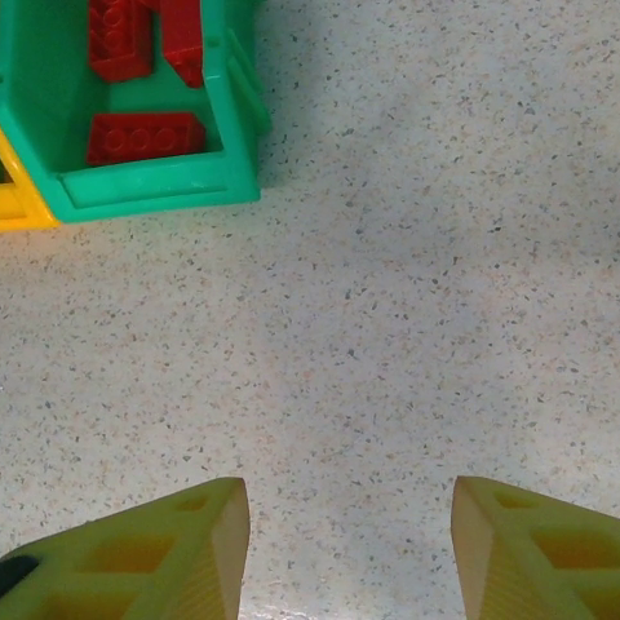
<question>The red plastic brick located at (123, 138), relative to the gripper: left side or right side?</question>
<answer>left</answer>
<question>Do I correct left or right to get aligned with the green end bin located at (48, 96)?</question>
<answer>left</answer>
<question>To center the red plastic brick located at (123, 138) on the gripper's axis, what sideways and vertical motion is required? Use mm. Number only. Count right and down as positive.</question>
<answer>-130, -35</answer>
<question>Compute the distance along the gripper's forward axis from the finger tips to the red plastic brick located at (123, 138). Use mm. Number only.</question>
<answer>240</answer>
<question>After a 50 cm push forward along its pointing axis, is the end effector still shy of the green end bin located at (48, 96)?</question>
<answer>no</answer>
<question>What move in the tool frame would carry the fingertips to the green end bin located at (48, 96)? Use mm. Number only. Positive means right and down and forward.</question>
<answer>-162, -59, 227</answer>
